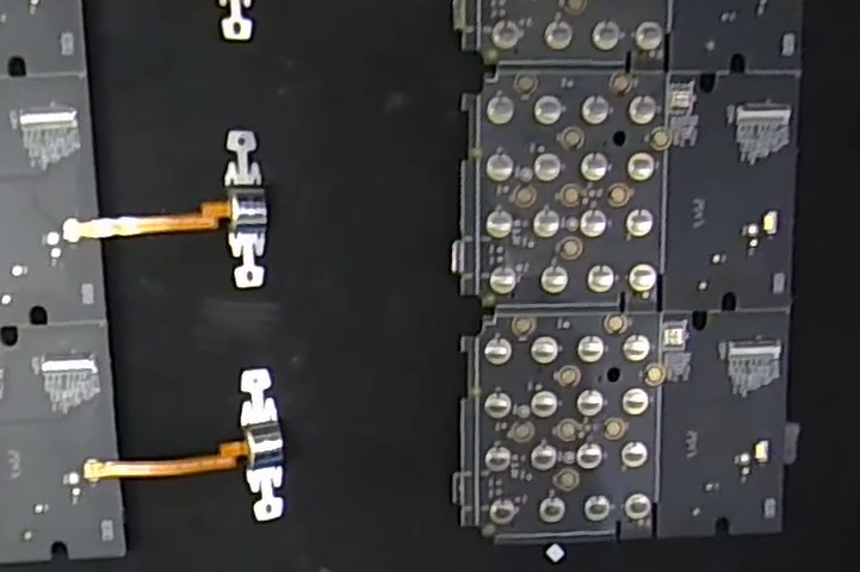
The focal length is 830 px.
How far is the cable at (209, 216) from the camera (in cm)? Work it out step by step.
Edge pixels: (62, 225), (267, 224)
True size ≈ 4.7 cm
Apparent size = √((267 − 62)² + (225 − 224)²) = 205 px
Distance from the camera = focal length × true size / apparent size = 830 × 4.7 / 205 = 19.0 cm
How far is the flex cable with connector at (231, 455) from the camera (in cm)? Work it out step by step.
Edge pixels: (82, 465), (284, 464)
True size ≈ 4.7 cm
Apparent size = √((284 − 82)² + (465 − 464)²) = 202 px
Distance from the camera = focal length × true size / apparent size = 830 × 4.7 / 202 = 19.3 cm
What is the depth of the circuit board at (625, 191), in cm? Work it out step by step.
Edge pixels: (461, 188), (795, 188)
True size ≈ 7.9 cm
Apparent size = 795 − 461 = 334 px
Distance from the camera = focal length × true size / apparent size = 830 × 7.9 / 334 = 19.6 cm
